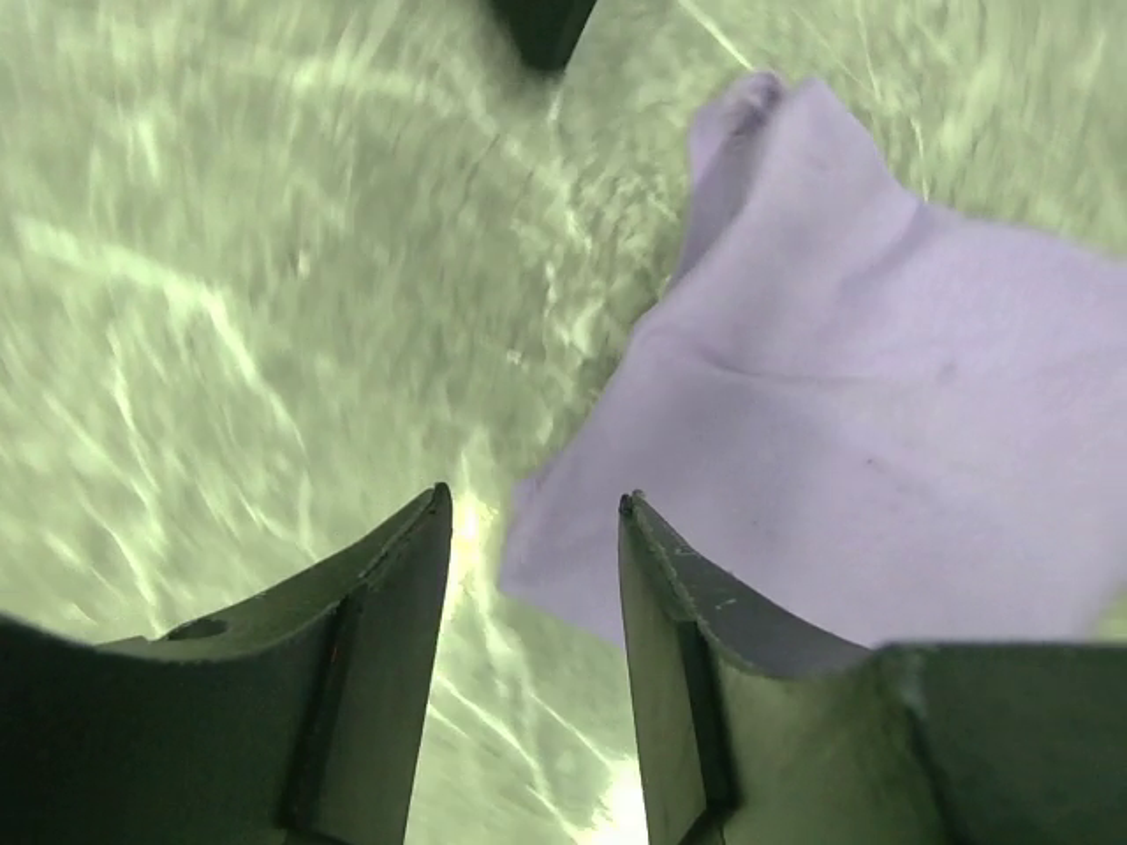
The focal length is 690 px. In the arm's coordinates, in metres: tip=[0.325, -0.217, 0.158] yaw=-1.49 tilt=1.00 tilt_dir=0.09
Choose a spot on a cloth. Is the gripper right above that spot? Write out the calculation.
Cloth: at (867, 396)
Going straight down, the gripper lands at: (554, 510)
Error right in the image ≈ 0.120 m
Error up in the image ≈ 0.044 m
Image right, in the arm's axes = (cos(yaw), sin(yaw)) = (cos(-1.49), sin(-1.49)) = (0.081, -0.997)
Image up, in the arm's axes = (-sin(yaw), cos(yaw)) = (0.997, 0.081)
Move = error right × image right + error up × image up = 0.120 × (0.081, -0.997) + 0.044 × (0.997, 0.081) = (0.054, -0.116) m
Goal = tip + move = (0.325, -0.217) + (0.054, -0.116) = (0.379, -0.333) m
Distance to move = √(0.054² + (-0.116)²) = 0.128 m
Lined up (within 0.02 m)? 0.128 ≥ 0.02, so no
